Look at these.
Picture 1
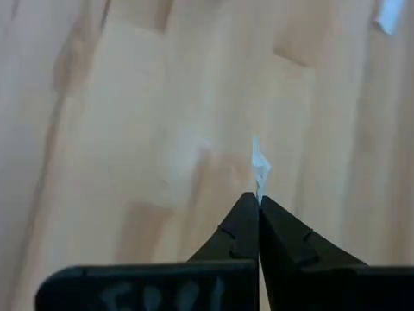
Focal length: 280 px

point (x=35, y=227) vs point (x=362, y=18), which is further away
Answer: point (x=362, y=18)
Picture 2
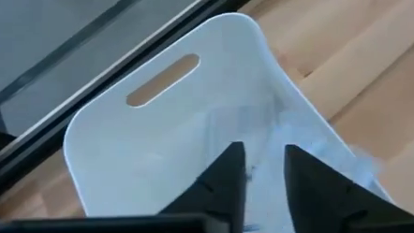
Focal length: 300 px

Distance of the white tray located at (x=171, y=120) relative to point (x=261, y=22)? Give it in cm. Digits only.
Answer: 12.1
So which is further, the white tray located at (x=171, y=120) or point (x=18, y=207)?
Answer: point (x=18, y=207)
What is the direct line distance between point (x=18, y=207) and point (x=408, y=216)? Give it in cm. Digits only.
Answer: 32.3
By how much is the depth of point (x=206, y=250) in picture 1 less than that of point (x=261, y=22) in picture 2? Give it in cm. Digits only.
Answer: 20.8
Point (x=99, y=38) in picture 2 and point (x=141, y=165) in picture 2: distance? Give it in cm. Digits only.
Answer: 100.1
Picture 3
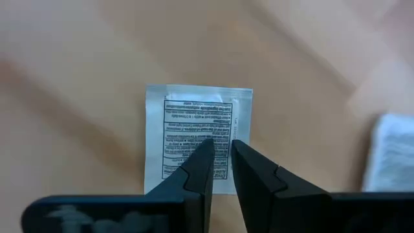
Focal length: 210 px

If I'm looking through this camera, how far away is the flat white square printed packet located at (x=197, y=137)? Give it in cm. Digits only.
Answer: 10.5
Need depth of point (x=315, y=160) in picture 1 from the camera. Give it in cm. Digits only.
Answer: 23.1
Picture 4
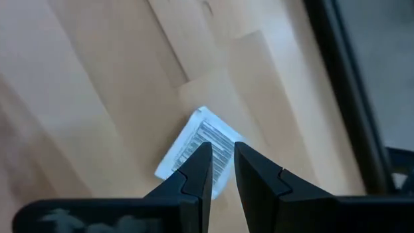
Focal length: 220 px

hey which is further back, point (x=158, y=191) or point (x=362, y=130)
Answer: point (x=362, y=130)
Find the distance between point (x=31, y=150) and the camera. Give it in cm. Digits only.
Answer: 12.1
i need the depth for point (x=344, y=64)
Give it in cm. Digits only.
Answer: 19.8
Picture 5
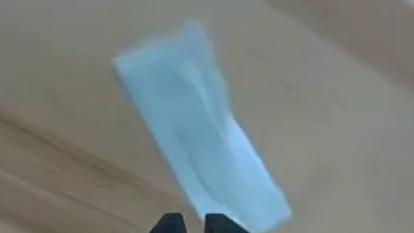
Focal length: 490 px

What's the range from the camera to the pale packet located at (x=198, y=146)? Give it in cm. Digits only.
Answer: 12.5
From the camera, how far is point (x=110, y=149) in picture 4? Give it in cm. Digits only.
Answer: 13.6
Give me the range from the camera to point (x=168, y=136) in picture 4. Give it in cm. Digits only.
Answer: 14.9
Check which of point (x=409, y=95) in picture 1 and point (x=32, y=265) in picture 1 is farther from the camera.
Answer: point (x=409, y=95) in picture 1
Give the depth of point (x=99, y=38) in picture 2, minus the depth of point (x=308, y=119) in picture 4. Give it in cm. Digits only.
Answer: 94.1
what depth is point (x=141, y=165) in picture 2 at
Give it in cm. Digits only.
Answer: 25.2
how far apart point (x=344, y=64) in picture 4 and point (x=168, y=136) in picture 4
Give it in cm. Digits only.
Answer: 17.3
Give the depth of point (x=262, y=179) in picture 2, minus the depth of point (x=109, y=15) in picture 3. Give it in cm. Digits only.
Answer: 12.5
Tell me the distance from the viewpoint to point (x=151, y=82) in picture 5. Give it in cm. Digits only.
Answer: 11.8
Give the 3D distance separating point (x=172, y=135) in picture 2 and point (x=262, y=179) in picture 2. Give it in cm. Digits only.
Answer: 8.3
